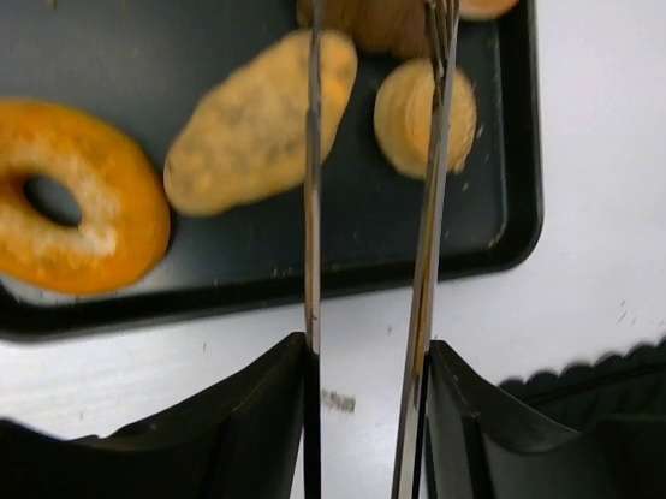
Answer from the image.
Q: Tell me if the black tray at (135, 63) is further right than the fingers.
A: No
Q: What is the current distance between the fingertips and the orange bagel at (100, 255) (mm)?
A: About 152 mm
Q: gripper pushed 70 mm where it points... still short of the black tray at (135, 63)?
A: Yes
